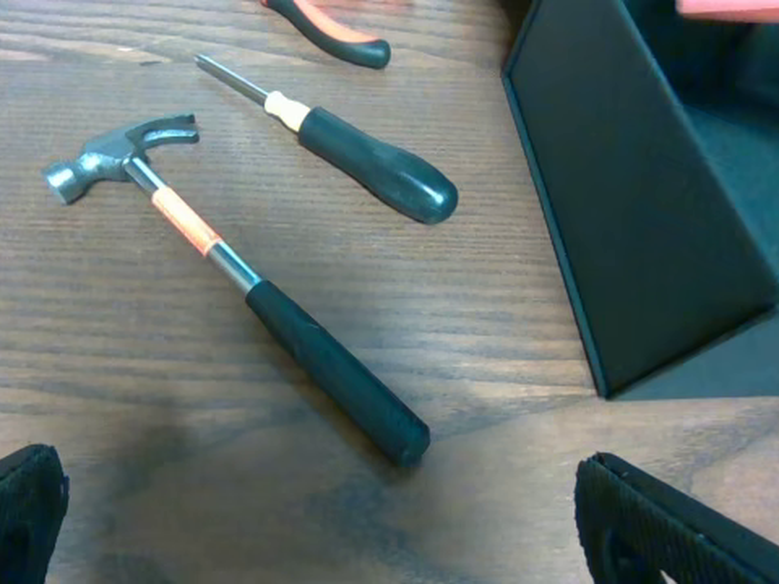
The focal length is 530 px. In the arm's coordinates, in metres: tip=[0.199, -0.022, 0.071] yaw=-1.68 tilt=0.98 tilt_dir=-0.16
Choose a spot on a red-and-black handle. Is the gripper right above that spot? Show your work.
Red-and-black handle: pixel (357, 47)
Spot straight below the gripper: (301, 528)
Offset right in the image ≈ 0.022 m
Offset up in the image ≈ 0.222 m
Image right, in the arm's axes = (cos(yaw), sin(yaw)) = (cos(-1.68), sin(-1.68)) = (-0.109, -0.994)
Image up, in the arm's axes = (-sin(yaw), cos(yaw)) = (0.994, -0.109)
Move = offset right × image right + offset up × image up = 0.022 × (-0.109, -0.994) + 0.222 × (0.994, -0.109) = (0.218, -0.046) m
Target = tip + move = (0.199, -0.022) + (0.218, -0.046) = (0.417, -0.068) m
Distance to move = √(0.218² + (-0.046)²) = 0.223 m
Lined up (within 0.02 m)? 0.223 ≥ 0.02, so no
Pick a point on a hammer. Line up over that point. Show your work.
Hammer: pixel (112, 161)
Spot straight below the gripper: (301, 528)
Offset right in the image ≈ -0.081 m
Offset up in the image ≈ 0.136 m
Image right, in the arm's axes = (cos(yaw), sin(yaw)) = (cos(-1.68), sin(-1.68)) = (-0.109, -0.994)
Image up, in the arm's axes = (-sin(yaw), cos(yaw)) = (0.994, -0.109)
Move = offset right × image right + offset up × image up = -0.081 × (-0.109, -0.994) + 0.136 × (0.994, -0.109) = (0.144, 0.066) m
Target = tip + move = (0.199, -0.022) + (0.144, 0.066) = (0.343, 0.044) m
Distance to move = √(0.144² + 0.066²) = 0.158 m
Lined up already (within 0.02 m)? 0.158 ≥ 0.02, so no
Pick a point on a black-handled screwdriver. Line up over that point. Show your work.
Black-handled screwdriver: pixel (396, 176)
Spot straight below the gripper: (301, 528)
Offset right in the image ≈ 0.036 m
Offset up in the image ≈ 0.133 m
Image right, in the arm's axes = (cos(yaw), sin(yaw)) = (cos(-1.68), sin(-1.68)) = (-0.109, -0.994)
Image up, in the arm's axes = (-sin(yaw), cos(yaw)) = (0.994, -0.109)
Move = offset right × image right + offset up × image up = 0.036 × (-0.109, -0.994) + 0.133 × (0.994, -0.109) = (0.128, -0.050) m
Target = tip + move = (0.199, -0.022) + (0.128, -0.050) = (0.327, -0.072) m
Distance to move = √(0.128² + (-0.050)²) = 0.137 m
Lined up already (within 0.02 m)? 0.137 ≥ 0.02, so no
